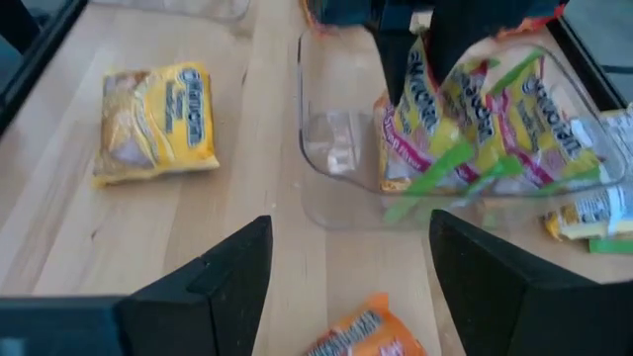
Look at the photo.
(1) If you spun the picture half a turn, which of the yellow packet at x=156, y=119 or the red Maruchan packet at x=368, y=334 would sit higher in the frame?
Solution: the red Maruchan packet
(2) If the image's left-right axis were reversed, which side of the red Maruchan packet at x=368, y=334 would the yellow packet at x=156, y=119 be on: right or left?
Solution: right
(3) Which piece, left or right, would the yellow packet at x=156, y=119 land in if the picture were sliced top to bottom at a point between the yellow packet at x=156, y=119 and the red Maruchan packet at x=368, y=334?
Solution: left
